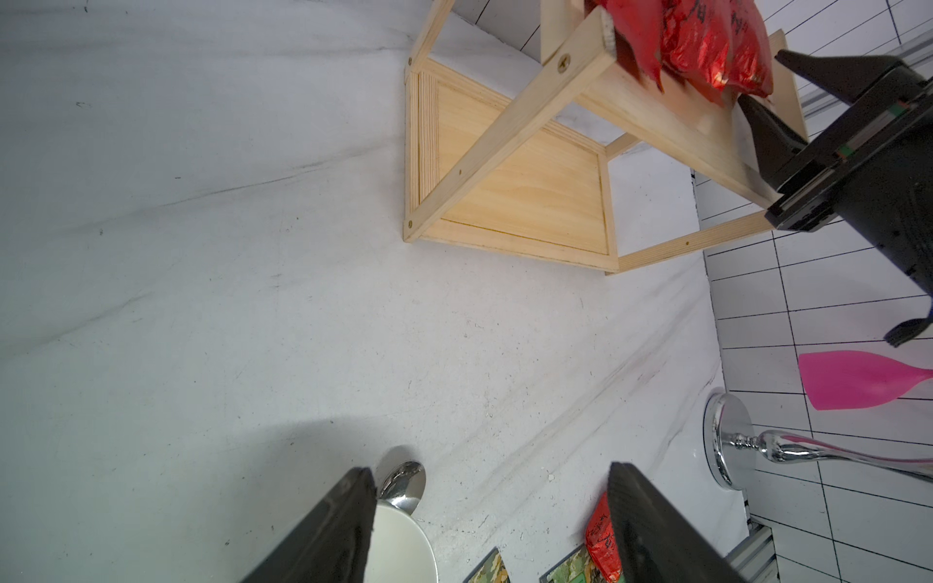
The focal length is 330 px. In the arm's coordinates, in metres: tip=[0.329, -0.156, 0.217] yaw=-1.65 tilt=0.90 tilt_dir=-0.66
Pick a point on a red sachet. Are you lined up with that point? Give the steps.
Red sachet: at (750, 74)
Going straight down, the gripper lands at: (337, 417)
Offset right in the picture ~ 0.181 m
Offset up in the picture ~ 0.207 m
Picture right, in the arm's axes = (cos(yaw), sin(yaw)) = (cos(-1.65), sin(-1.65)) = (-0.079, -0.997)
Picture up, in the arm's axes = (-sin(yaw), cos(yaw)) = (0.997, -0.079)
Move = offset right * picture right + offset up * picture up = 0.181 * (-0.079, -0.997) + 0.207 * (0.997, -0.079) = (0.192, -0.197) m
Target = tip + move = (0.329, -0.156) + (0.192, -0.197) = (0.521, -0.353) m
Distance to move = sqrt(0.192**2 + (-0.197)**2) = 0.275 m
Lined up (within 0.02 m)? 0.275 >= 0.02, so no
